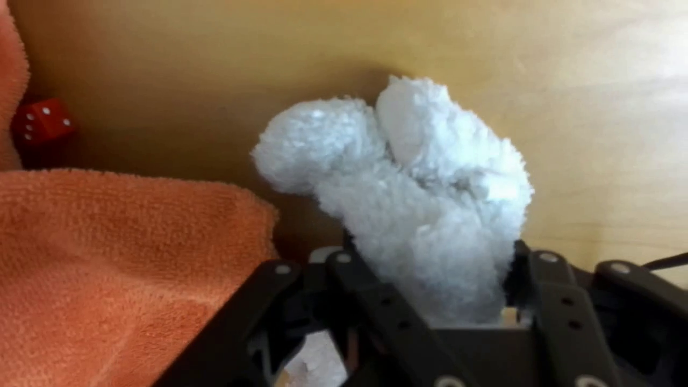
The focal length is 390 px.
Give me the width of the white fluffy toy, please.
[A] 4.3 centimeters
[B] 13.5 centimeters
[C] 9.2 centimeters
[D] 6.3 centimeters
[D] 6.3 centimeters

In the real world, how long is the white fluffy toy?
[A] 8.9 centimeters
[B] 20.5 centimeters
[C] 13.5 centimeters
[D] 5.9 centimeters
[A] 8.9 centimeters

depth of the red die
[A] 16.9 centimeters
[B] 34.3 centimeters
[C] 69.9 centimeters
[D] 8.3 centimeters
[A] 16.9 centimeters

